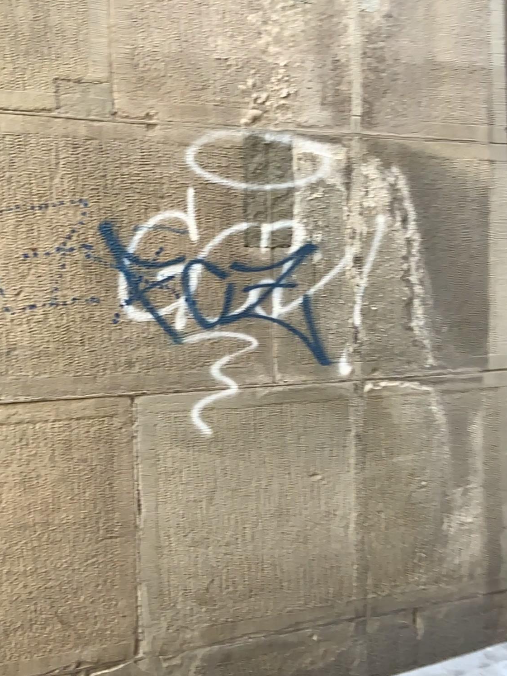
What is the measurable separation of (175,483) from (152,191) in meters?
0.98

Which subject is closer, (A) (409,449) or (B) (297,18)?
(B) (297,18)

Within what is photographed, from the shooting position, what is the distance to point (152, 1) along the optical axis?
7.74 ft

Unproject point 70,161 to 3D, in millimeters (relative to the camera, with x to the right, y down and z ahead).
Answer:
(-581, -562, 2287)

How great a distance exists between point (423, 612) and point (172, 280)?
1628 millimetres

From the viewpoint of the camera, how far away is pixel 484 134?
286cm

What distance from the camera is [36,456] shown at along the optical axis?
7.50 ft

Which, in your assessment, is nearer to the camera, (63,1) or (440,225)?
(63,1)

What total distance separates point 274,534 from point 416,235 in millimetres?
1227

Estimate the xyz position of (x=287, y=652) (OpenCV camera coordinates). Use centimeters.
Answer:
(12, 115, 264)

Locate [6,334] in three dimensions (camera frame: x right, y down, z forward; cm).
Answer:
(-77, -1, 224)

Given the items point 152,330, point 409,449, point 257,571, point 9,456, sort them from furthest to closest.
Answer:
point 409,449
point 257,571
point 152,330
point 9,456

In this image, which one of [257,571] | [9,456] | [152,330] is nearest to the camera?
[9,456]

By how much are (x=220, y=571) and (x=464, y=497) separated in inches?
40.7

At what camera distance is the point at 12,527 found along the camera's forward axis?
227 centimetres

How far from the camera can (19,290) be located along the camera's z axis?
2.25 metres

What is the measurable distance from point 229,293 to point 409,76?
108 centimetres

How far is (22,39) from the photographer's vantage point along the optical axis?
7.28 ft

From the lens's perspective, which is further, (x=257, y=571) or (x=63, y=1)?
(x=257, y=571)

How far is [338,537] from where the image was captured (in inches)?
106

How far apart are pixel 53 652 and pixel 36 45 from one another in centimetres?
193

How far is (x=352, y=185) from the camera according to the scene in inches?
104

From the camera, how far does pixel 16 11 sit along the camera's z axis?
2207mm
